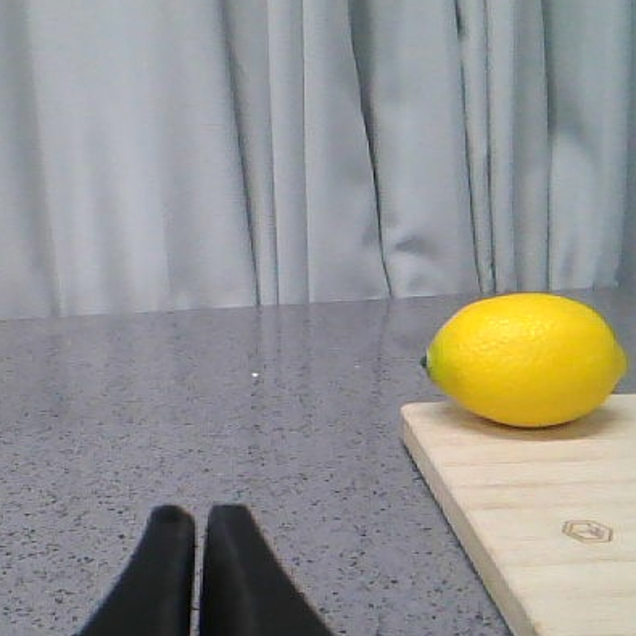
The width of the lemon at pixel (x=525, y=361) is 6.4 centimetres.
